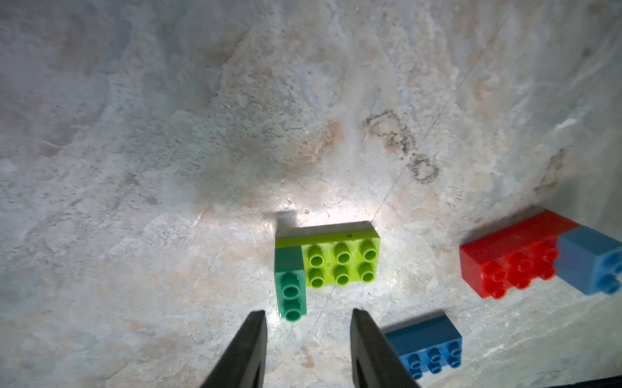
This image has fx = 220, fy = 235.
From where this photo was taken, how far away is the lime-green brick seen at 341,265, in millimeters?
134 mm
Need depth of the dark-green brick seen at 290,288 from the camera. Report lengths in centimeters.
11.1 cm
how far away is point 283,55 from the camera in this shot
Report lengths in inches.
3.8 in
